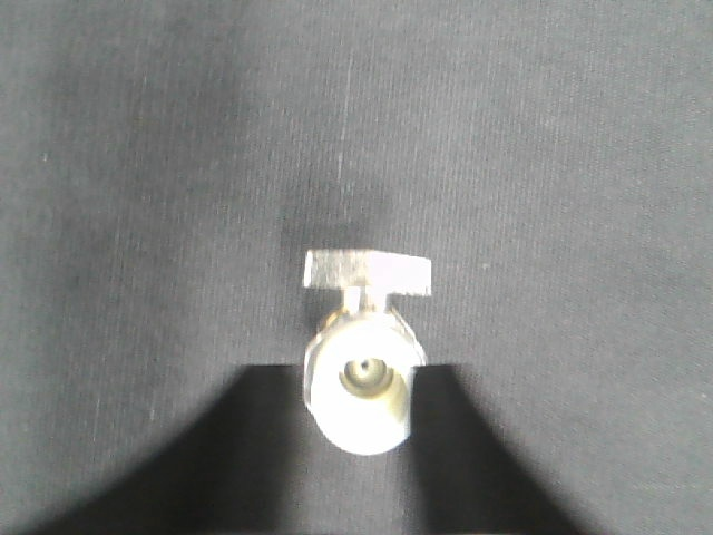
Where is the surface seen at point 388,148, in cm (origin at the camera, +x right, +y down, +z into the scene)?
(1.9, -4.0, 23.3)

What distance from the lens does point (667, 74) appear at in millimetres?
235

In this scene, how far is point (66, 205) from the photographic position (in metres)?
0.24

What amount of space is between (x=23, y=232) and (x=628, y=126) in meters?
0.26

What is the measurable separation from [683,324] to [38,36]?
0.30 m

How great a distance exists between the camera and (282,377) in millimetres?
105

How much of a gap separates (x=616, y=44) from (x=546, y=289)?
108 millimetres

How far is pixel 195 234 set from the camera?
0.23m

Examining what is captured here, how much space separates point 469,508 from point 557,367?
0.18 metres

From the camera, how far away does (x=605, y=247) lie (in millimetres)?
234

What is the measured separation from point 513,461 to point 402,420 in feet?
0.13

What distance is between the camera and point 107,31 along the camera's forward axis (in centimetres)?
24.1

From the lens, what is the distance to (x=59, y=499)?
0.22 meters

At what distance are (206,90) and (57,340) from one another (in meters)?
0.12

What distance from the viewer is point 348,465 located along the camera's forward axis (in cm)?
22.8

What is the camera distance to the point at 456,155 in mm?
234

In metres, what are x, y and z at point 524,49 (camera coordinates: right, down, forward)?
(0.076, -0.082, 0.235)

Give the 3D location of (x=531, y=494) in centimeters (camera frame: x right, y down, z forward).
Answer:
(2.4, 3.2, 7.0)
